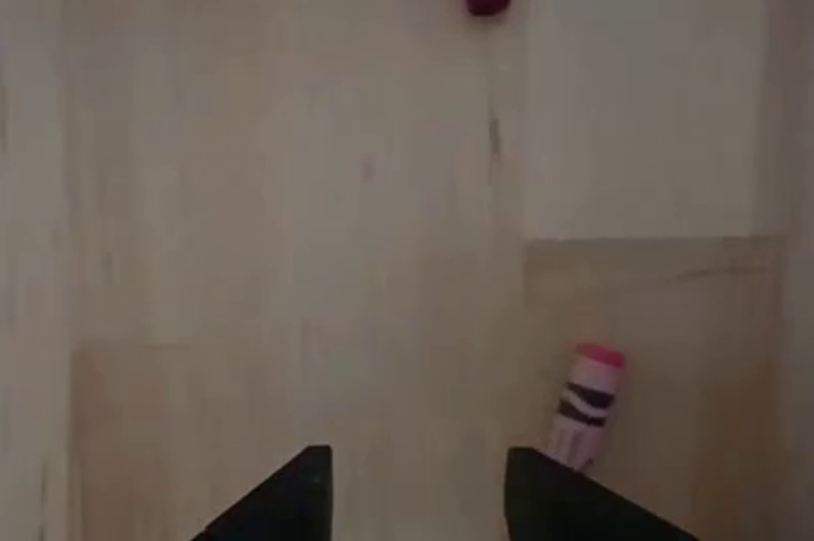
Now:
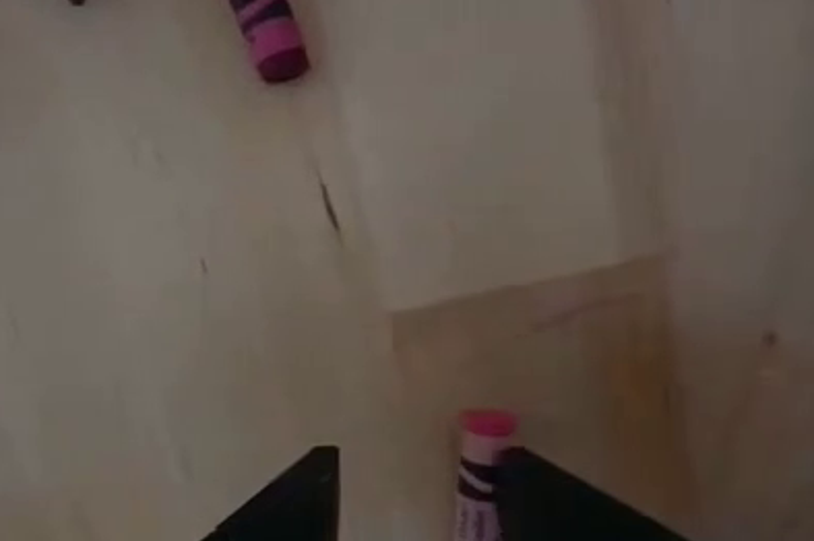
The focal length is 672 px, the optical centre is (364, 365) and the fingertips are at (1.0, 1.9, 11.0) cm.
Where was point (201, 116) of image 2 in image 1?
[402, 35]
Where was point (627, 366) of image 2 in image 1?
[736, 332]
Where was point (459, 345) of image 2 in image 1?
[585, 283]
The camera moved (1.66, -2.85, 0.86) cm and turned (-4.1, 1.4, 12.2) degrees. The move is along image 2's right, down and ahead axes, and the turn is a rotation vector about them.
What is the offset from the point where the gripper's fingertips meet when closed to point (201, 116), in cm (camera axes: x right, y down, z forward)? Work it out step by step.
Same point in image 1: (402, 35)
Lens distortion: small
Corrected for the turn = (402, 35) rotated by (4.1, -1.4, -12.2) degrees = (308, -26)
Shift in y = -26 - 116 = -142 px
Pixels from centre = -26 - 365 = -391 px
Depth = (focal length * move down - pixels from centre * move ahead) / shift = (672 * (-2.85) - (-391) * 0.86) / (-142) = (-1915.2 - (-336.26)) / (-142) = -1578.94 / (-142) = 11.1 cm
Right of the camera = (x - centre x) * depth / focal length = (201 - 364) * 11.1 / 672 = -2.7 cm
Down from the camera = (y - centre y) * depth / focal length = (116 - 365) * 11.1 / 672 = -4.1 cm
From the fingertips = (right, down, depth) - fingertips = (-2.7, -4.1, 11.1) - (1.0, 1.9, 11.0) = (-3.7, -6.0, 0.1) cm
Between the fingers? no
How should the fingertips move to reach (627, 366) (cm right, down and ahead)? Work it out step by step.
Same point in image 1: (736, 332)
Lens distortion: small
Corrected for the turn = (736, 332) rotated by (4.1, -1.4, -12.2) degrees = (698, 208)
Shift in y = 208 - 366 = -158 px
Pixels from centre = 208 - 365 = -157 px
Depth = (focal length * move down - pixels from centre * move ahead) / shift = (672 * (-2.85) - (-157) * 0.86) / (-158) = (-1915.2 - (-135.02)) / (-158) = -1780.18 / (-158) = 11.3 cm
Right of the camera = (x - centre x) * depth / focal length = (627 - 364) * 11.3 / 672 = 4.4 cm
Down from the camera = (y - centre y) * depth / focal length = (366 - 365) * 11.3 / 672 = 0.0 cm
From the fingertips = (right, down, depth) - fingertips = (4.4, 0.0, 11.3) - (1.0, 1.9, 11.0) = (3.4, -1.9, 0.3) cm
Between the fingers? maybe
